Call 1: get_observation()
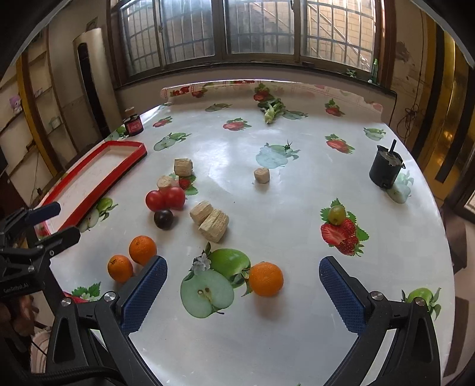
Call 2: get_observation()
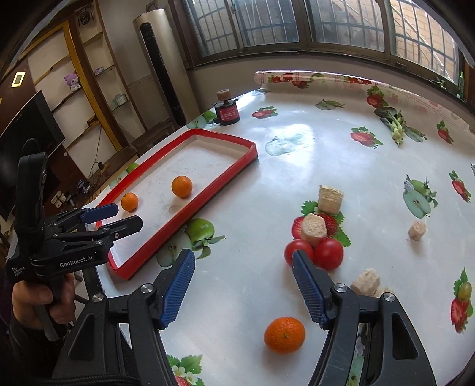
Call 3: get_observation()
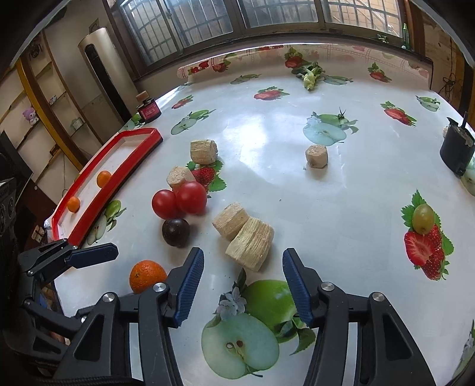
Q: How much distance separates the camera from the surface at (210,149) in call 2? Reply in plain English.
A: Around 374mm.
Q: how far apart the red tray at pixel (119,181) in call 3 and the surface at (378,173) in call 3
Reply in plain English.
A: Straight line: 374mm.
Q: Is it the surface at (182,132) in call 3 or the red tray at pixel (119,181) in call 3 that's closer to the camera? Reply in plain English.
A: the red tray at pixel (119,181) in call 3
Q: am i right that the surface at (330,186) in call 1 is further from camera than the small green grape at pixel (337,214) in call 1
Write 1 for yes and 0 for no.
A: 1
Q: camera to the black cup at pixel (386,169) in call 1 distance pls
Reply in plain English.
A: 249mm from the camera.
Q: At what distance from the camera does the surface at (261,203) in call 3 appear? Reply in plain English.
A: That's 177mm.
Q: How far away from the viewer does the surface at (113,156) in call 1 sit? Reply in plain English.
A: Depth: 401mm.
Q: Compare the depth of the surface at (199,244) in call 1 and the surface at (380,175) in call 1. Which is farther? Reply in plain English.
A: The surface at (380,175) in call 1 is the farther one.
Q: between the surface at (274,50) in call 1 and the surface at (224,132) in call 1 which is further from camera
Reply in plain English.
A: That's the surface at (274,50) in call 1.
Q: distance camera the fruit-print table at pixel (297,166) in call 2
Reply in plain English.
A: Close to 286mm.
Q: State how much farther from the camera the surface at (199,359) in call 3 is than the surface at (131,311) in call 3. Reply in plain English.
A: 41mm.
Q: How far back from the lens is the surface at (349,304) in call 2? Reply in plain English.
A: Depth: 61mm.
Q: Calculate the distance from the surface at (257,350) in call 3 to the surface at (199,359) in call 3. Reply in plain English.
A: My estimate is 47mm.
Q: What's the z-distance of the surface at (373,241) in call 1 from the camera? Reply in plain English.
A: I'd estimate 206mm.
